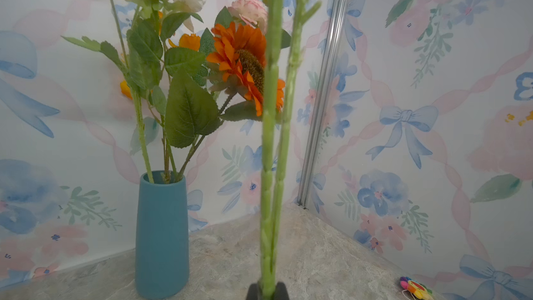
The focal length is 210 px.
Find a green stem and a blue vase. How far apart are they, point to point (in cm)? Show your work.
Green stem: pixel (134, 91), depth ≈ 30.6 cm
Blue vase: pixel (161, 238), depth ≈ 36.8 cm
Gap in the image plane ≈ 21.5 cm
Depth gap = 36.8 - 30.6 = 6.2 cm
Straight-line distance = √(gap in the image plane² + depth gap²) = √(21.5² + 6.2²) = 22.4 cm
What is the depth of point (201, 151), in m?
0.580
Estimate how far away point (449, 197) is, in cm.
54.1
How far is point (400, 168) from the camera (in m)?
0.625
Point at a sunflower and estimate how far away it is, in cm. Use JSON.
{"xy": [239, 58], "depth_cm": 22.1}
